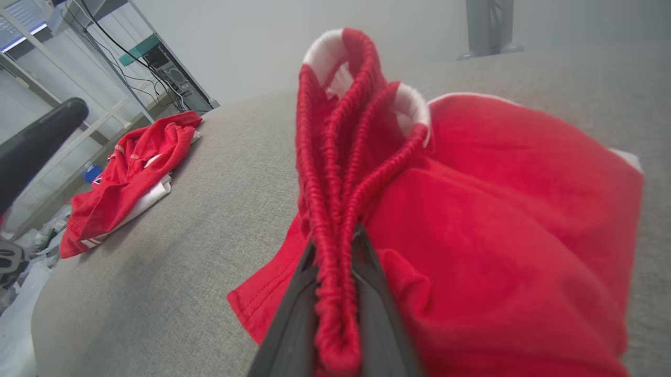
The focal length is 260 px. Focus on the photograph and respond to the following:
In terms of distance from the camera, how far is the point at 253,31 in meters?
0.69

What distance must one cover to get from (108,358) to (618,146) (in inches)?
14.48

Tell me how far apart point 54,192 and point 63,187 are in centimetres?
7.4

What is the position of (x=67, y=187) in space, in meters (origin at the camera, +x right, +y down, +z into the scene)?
(-2.200, -0.192, 2.055)

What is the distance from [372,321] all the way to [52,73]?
2.98m

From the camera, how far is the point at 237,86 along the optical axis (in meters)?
0.91

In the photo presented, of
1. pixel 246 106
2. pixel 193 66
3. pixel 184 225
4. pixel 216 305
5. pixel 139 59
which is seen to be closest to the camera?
pixel 216 305

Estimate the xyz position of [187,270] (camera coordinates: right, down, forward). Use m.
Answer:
(-0.119, 0.049, 0.209)

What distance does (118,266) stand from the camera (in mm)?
266

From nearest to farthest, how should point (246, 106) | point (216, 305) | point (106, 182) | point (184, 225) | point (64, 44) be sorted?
point (216, 305), point (184, 225), point (106, 182), point (246, 106), point (64, 44)

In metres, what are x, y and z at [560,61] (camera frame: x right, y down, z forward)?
(0.179, -0.118, 0.195)

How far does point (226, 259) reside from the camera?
19.6 cm

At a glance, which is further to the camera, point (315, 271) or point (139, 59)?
point (139, 59)

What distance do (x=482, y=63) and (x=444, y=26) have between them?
0.32 metres

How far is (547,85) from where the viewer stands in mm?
179

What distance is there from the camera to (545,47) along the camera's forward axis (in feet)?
1.40

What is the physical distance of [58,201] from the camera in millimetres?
2015

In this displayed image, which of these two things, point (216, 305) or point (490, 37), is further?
point (490, 37)

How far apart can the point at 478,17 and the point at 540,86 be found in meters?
0.38

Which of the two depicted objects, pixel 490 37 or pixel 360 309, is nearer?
pixel 360 309

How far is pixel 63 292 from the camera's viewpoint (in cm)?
30.6

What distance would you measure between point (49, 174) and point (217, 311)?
2.88 meters

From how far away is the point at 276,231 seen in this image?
0.19 meters
